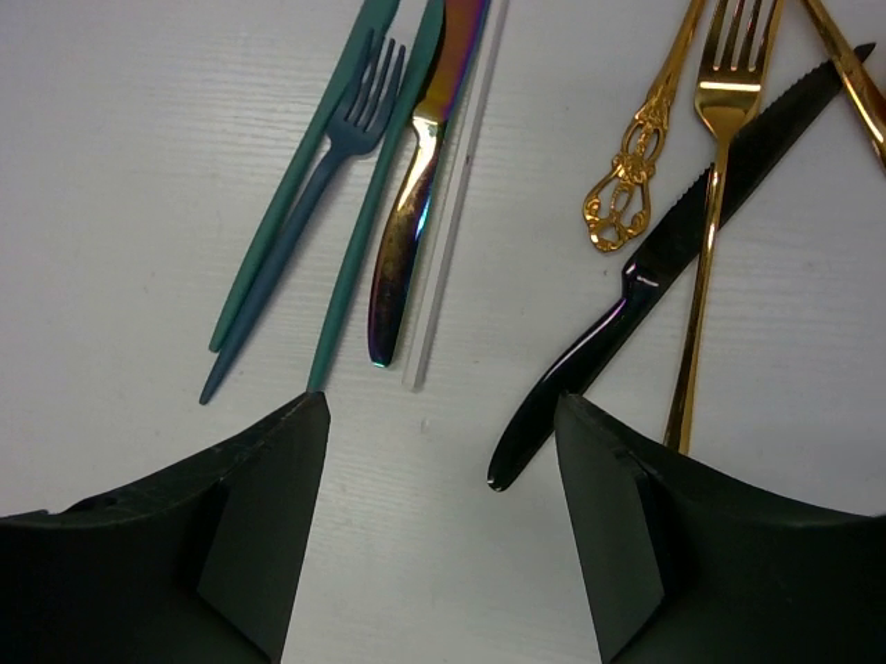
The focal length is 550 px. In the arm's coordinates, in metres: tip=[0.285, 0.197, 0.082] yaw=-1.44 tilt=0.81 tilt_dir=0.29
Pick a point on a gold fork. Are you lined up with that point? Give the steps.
Gold fork: at (730, 83)
Where the gripper would land if it went straight down: (472, 368)
Offset right in the picture ≈ 0.097 m
Offset up in the picture ≈ 0.109 m
Picture right, in the arm's axes = (cos(yaw), sin(yaw)) = (cos(-1.44), sin(-1.44)) = (0.130, -0.991)
Picture up, in the arm's axes = (-sin(yaw), cos(yaw)) = (0.991, 0.130)
Move = offset right * picture right + offset up * picture up = 0.097 * (0.130, -0.991) + 0.109 * (0.991, 0.130) = (0.121, -0.082) m
Target = tip + move = (0.285, 0.197) + (0.121, -0.082) = (0.406, 0.115) m
Length of the move = sqrt(0.121^2 + (-0.082)^2) = 0.146 m
Lined up (within 0.02 m)? 0.146 >= 0.02, so no
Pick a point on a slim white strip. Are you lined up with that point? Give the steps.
Slim white strip: at (450, 213)
Where the gripper would land if it went straight down: (472, 368)
Offset right in the picture ≈ -0.008 m
Offset up in the picture ≈ 0.064 m
Picture right, in the arm's axes = (cos(yaw), sin(yaw)) = (cos(-1.44), sin(-1.44)) = (0.130, -0.991)
Picture up, in the arm's axes = (-sin(yaw), cos(yaw)) = (0.991, 0.130)
Move = offset right * picture right + offset up * picture up = -0.008 * (0.130, -0.991) + 0.064 * (0.991, 0.130) = (0.062, 0.016) m
Target = tip + move = (0.285, 0.197) + (0.062, 0.016) = (0.347, 0.213) m
Length of the move = sqrt(0.062^2 + 0.016^2) = 0.064 m
Lined up (within 0.02 m)? 0.064 >= 0.02, so no
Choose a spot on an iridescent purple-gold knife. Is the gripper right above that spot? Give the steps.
Iridescent purple-gold knife: at (463, 24)
Where the gripper would land if it went straight down: (472, 368)
Offset right in the picture ≈ -0.003 m
Offset up in the picture ≈ 0.140 m
Picture right, in the arm's axes = (cos(yaw), sin(yaw)) = (cos(-1.44), sin(-1.44)) = (0.130, -0.991)
Picture up, in the arm's axes = (-sin(yaw), cos(yaw)) = (0.991, 0.130)
Move = offset right * picture right + offset up * picture up = -0.003 * (0.130, -0.991) + 0.140 * (0.991, 0.130) = (0.138, 0.021) m
Target = tip + move = (0.285, 0.197) + (0.138, 0.021) = (0.423, 0.218) m
Length of the move = sqrt(0.138^2 + 0.021^2) = 0.140 m
Lined up (within 0.02 m)? 0.140 >= 0.02, so no
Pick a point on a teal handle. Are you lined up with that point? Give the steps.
Teal handle: at (259, 248)
Where the gripper would land if it went straight down: (472, 368)
Offset right in the picture ≈ -0.092 m
Offset up in the picture ≈ 0.051 m
Picture right, in the arm's axes = (cos(yaw), sin(yaw)) = (cos(-1.44), sin(-1.44)) = (0.130, -0.991)
Picture up, in the arm's axes = (-sin(yaw), cos(yaw)) = (0.991, 0.130)
Move = offset right * picture right + offset up * picture up = -0.092 * (0.130, -0.991) + 0.051 * (0.991, 0.130) = (0.039, 0.098) m
Target = tip + move = (0.285, 0.197) + (0.039, 0.098) = (0.324, 0.295) m
Length of the move = sqrt(0.039^2 + 0.098^2) = 0.105 m
Lined up (within 0.02 m)? 0.105 >= 0.02, so no
